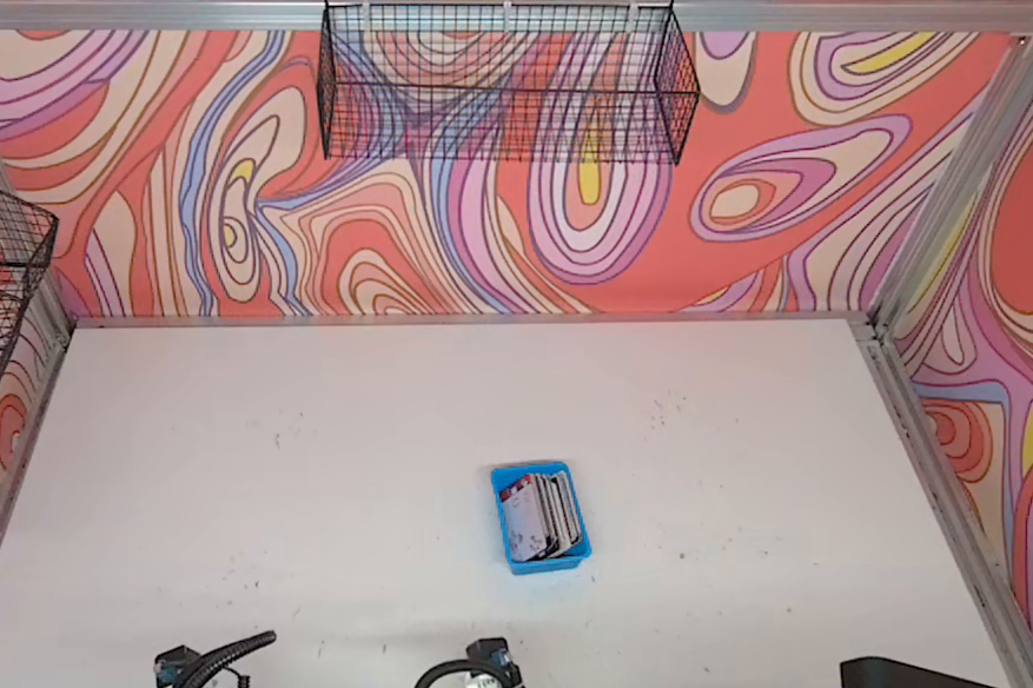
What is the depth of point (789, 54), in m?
1.00
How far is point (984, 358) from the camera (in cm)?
107.5
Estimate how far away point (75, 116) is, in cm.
103.4
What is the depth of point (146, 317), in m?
1.27
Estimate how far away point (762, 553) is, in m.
1.01
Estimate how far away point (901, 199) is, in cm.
114.9
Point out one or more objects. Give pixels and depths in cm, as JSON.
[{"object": "blue plastic tray", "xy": [543, 516], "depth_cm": 98.4}, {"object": "stack of cards in tray", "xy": [543, 522], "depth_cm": 97.6}]
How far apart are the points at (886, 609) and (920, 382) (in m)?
0.41
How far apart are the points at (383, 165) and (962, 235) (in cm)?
75.8
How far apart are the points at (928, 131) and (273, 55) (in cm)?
80.4
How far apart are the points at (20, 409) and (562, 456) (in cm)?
73.3
